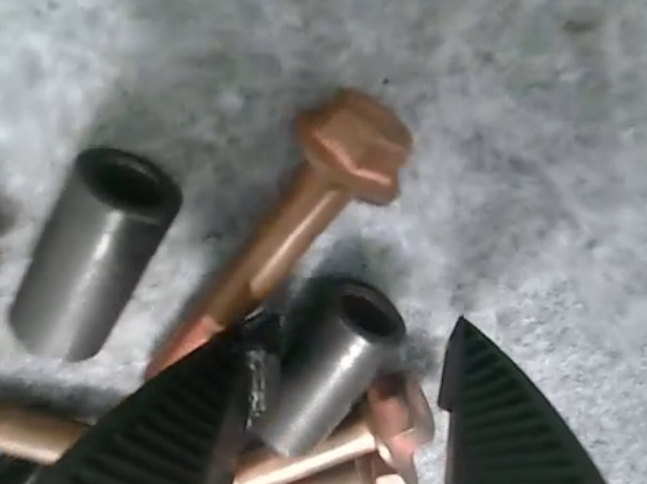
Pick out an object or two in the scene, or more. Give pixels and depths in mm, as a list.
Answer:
- dark sleeve (331, 363): 114 mm

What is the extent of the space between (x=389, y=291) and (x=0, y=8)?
83 mm

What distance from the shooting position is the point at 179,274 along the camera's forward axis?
4.69 inches

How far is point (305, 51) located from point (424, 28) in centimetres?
1.9

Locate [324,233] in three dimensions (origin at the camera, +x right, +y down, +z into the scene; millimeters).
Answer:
(0, -2, 116)

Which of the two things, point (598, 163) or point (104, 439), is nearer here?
point (104, 439)

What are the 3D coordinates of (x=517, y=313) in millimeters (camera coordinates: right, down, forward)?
(41, 15, 132)

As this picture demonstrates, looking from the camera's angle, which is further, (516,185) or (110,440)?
(516,185)

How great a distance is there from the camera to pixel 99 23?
94 millimetres

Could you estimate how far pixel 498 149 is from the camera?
11.0 cm

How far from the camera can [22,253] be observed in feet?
0.374

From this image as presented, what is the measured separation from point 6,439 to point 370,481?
7.6 cm

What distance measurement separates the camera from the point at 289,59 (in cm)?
9.8

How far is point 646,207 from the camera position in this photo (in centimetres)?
11.9

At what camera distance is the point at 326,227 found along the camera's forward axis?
0.104 meters

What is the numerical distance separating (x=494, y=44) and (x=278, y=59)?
1.38 inches

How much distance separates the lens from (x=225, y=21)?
0.095 meters
